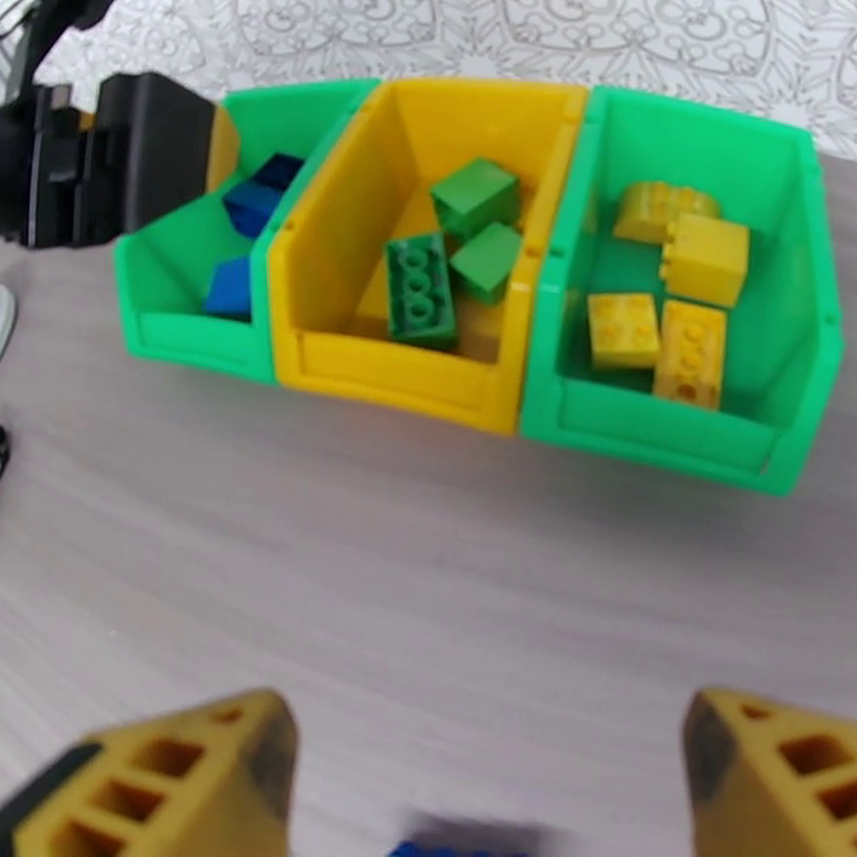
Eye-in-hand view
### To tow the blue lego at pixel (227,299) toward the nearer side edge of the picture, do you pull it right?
No

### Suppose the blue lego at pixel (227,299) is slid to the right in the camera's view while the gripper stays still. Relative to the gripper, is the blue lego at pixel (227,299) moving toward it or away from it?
Toward it

